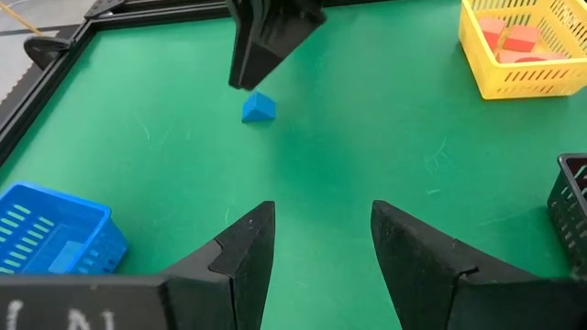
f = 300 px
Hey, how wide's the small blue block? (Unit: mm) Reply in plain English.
Around 35 mm, I'd say.
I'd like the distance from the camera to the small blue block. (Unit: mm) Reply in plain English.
Approximately 344 mm.
